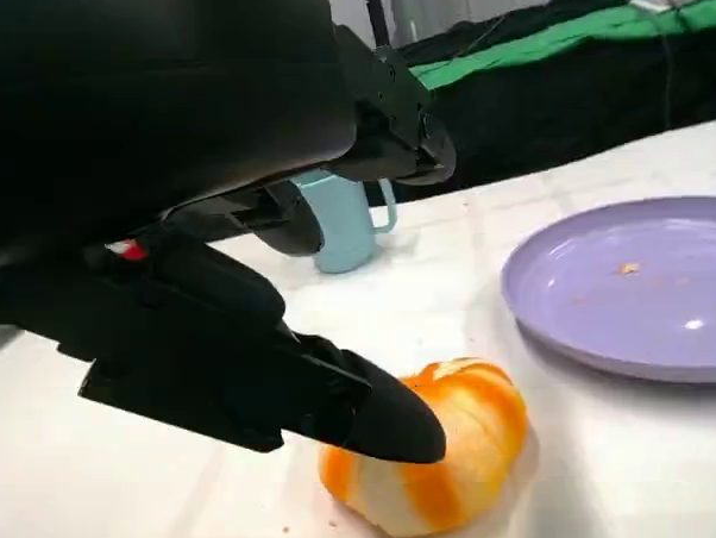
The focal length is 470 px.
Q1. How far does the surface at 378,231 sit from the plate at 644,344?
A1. 273 mm

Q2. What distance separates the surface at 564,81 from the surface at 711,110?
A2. 252 mm

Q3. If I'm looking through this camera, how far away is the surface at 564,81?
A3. 773 mm

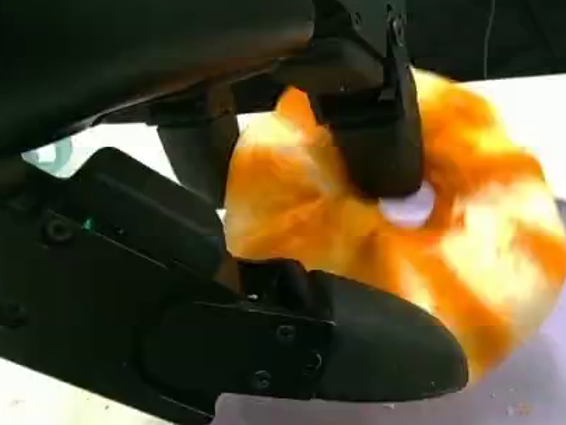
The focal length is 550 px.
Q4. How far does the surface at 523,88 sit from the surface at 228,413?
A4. 410 mm

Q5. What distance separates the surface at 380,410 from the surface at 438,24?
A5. 654 mm

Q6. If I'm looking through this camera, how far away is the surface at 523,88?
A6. 478 mm

